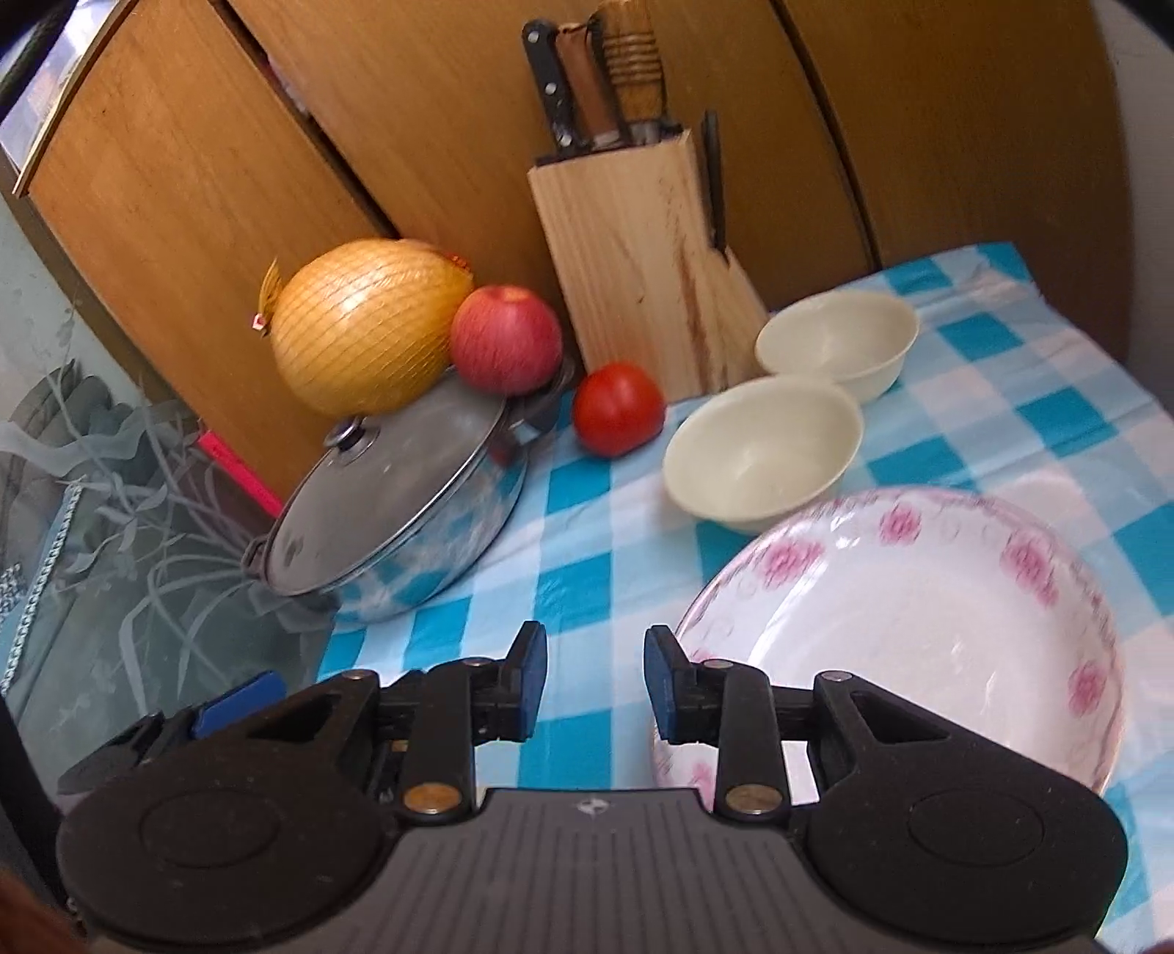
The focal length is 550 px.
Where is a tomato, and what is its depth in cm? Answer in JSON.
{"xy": [617, 412], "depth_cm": 37.9}
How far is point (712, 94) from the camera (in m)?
0.323
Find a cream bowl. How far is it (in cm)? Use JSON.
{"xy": [772, 445], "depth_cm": 32.4}
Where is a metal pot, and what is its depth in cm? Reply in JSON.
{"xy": [409, 494], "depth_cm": 34.2}
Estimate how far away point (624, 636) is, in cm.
29.4
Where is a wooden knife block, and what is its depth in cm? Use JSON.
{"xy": [654, 299], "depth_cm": 36.7}
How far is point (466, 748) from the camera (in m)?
0.068
